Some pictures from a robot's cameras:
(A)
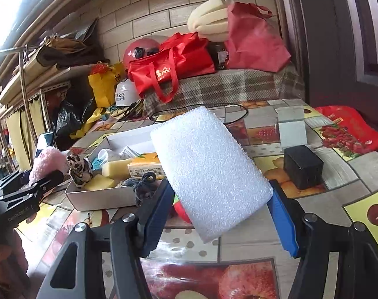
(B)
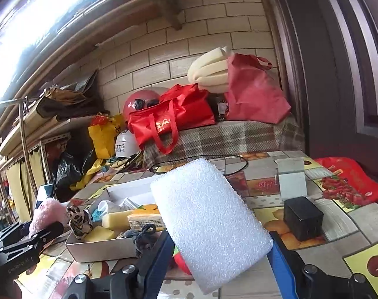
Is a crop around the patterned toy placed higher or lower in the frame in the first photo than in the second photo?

higher

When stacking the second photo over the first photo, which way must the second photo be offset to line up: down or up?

up

